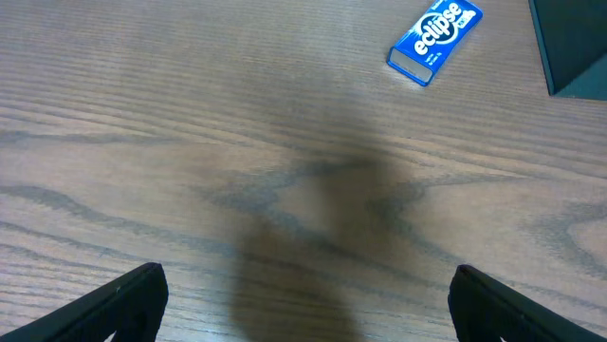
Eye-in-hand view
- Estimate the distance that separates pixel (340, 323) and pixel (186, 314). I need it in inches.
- 3.6 inches.
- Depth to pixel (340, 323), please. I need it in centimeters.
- 18.1 centimeters.
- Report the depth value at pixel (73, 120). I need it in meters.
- 0.230 meters.
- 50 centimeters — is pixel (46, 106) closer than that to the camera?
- Yes.
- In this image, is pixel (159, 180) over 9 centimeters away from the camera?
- Yes.
